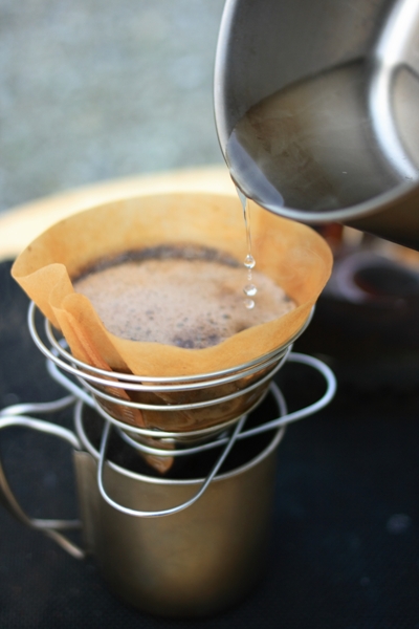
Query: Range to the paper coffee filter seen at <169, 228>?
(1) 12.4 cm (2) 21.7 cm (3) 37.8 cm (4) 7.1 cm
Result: (3)
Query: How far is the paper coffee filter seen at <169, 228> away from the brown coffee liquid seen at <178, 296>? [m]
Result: 0.030 m
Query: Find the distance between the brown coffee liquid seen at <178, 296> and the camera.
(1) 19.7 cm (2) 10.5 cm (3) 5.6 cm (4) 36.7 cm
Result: (4)
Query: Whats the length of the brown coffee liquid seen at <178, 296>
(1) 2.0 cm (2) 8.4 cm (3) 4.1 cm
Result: (2)
